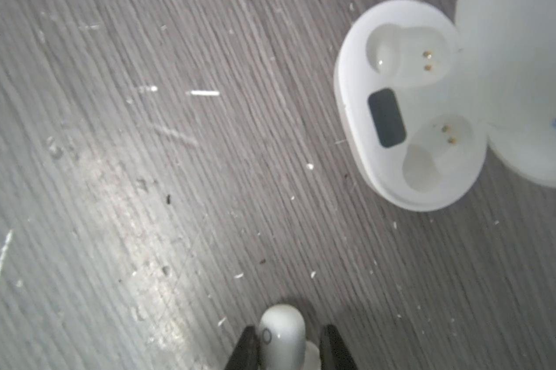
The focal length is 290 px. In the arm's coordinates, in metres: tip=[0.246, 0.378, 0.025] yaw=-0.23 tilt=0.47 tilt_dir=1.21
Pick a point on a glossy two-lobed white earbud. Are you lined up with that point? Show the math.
Glossy two-lobed white earbud: at (291, 363)
Going straight down, the gripper lands at: (287, 340)
Offset right in the picture: about 0.001 m
Offset up in the picture: about -0.007 m
Picture right, in the arm's axes = (cos(yaw), sin(yaw)) = (cos(-0.23), sin(-0.23)) = (0.974, -0.228)
Picture up, in the arm's axes = (-sin(yaw), cos(yaw)) = (0.228, 0.974)
Move = offset right * picture right + offset up * picture up = 0.001 * (0.974, -0.228) + (-0.007) * (0.228, 0.974) = (-0.001, -0.007) m
New position = tip + move = (0.246, 0.378) + (-0.001, -0.007) = (0.245, 0.371) m
Distance to move = sqrt((-0.001)^2 + (-0.007)^2) = 0.007 m
Lined up (within 0.02 m)? 0.007 < 0.02, so yes
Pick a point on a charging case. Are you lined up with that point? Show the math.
Charging case: at (542, 79)
Going straight down, the gripper lands at: (287, 340)
Offset right in the picture: about 0.059 m
Offset up in the picture: about 0.071 m
Picture right, in the arm's axes = (cos(yaw), sin(yaw)) = (cos(-0.23), sin(-0.23)) = (0.974, -0.228)
Picture up, in the arm's axes = (-sin(yaw), cos(yaw)) = (0.228, 0.974)
Move = offset right * picture right + offset up * picture up = 0.059 * (0.974, -0.228) + 0.071 * (0.228, 0.974) = (0.074, 0.056) m
New position = tip + move = (0.246, 0.378) + (0.074, 0.056) = (0.320, 0.434) m
Distance to move = sqrt(0.074^2 + 0.056^2) = 0.093 m
Lined up (within 0.02 m)? 0.093 >= 0.02, so no
